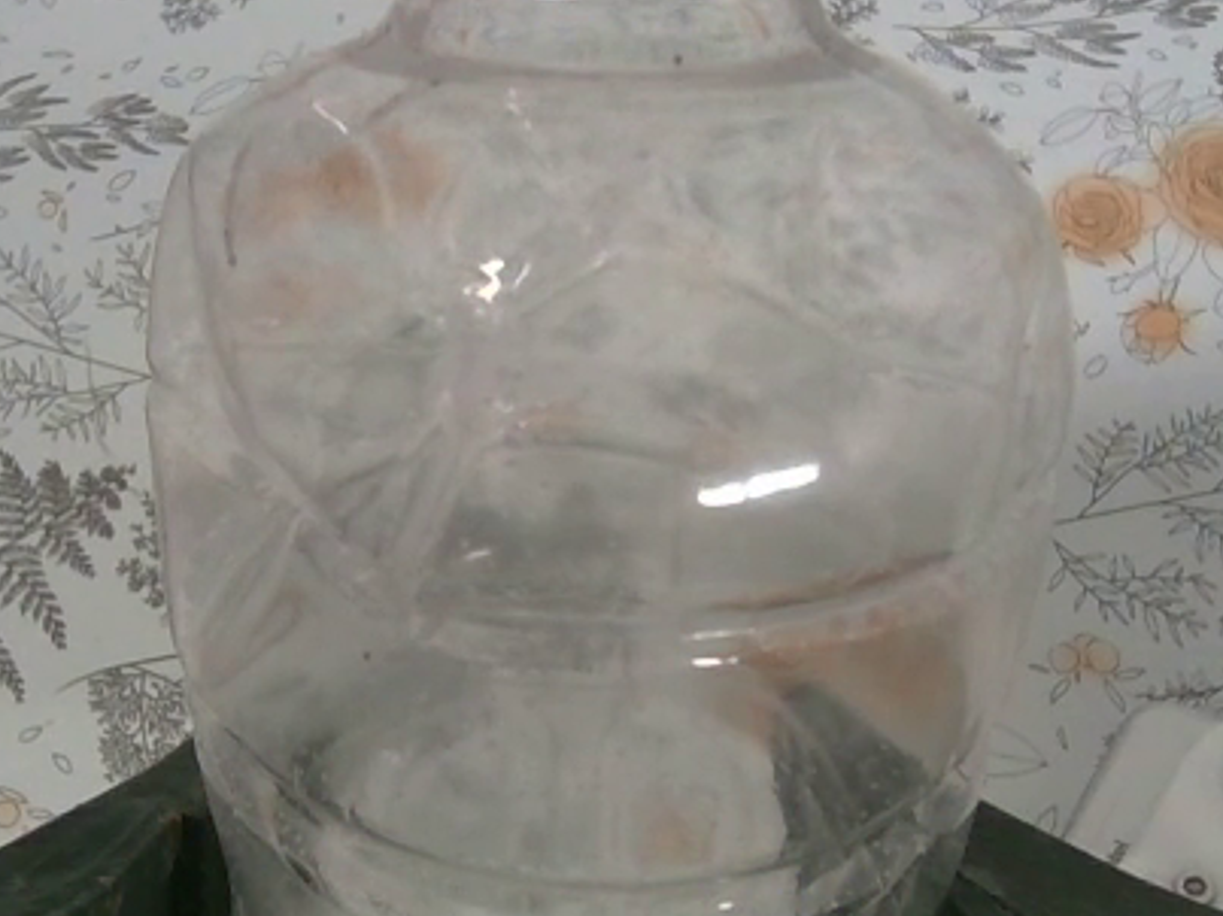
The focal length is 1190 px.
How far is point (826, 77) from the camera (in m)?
0.371
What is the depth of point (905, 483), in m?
0.339
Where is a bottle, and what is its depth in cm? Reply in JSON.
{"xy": [617, 329], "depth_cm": 34.0}
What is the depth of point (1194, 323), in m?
0.347
